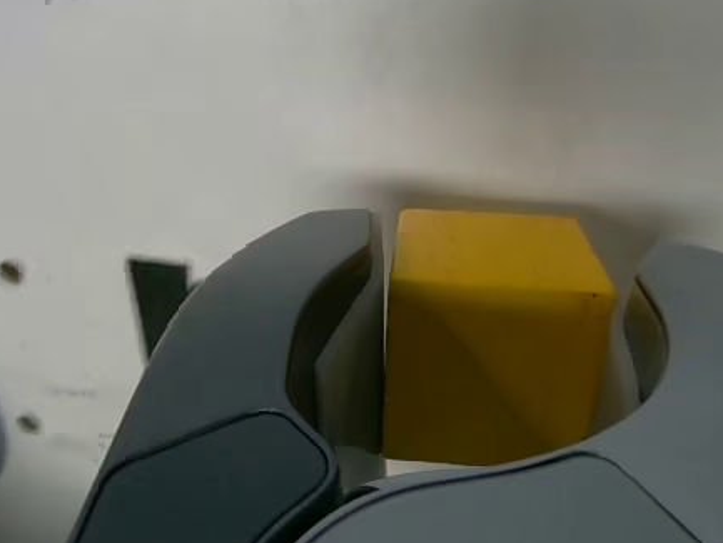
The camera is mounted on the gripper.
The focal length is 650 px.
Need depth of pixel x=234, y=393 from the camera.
7.9cm
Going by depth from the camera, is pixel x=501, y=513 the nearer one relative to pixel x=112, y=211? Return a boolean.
true
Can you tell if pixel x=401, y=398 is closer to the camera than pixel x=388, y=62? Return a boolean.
true
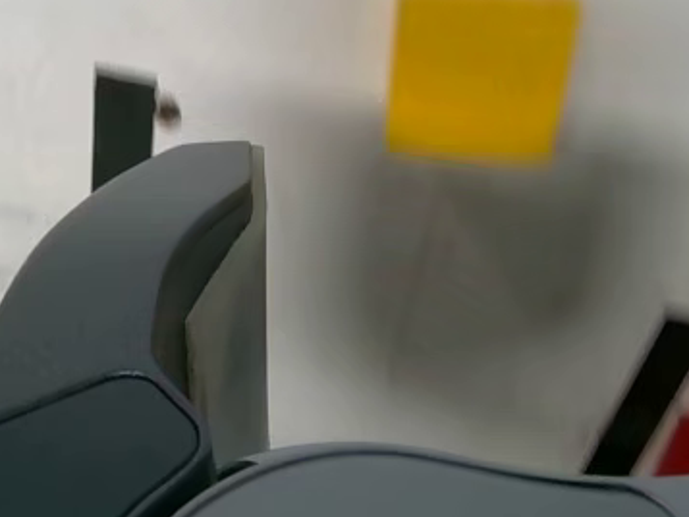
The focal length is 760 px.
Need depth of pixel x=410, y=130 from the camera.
18.4cm
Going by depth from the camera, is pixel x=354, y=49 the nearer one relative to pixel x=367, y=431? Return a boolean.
true
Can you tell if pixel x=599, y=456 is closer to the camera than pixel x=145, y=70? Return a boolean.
false
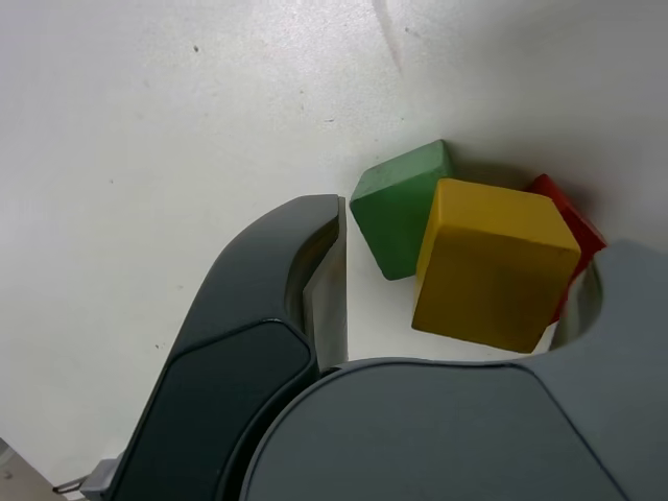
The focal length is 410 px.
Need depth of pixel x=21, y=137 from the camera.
22.8cm
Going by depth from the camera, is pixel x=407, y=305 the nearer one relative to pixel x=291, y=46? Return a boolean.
false
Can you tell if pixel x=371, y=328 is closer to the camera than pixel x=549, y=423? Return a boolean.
false
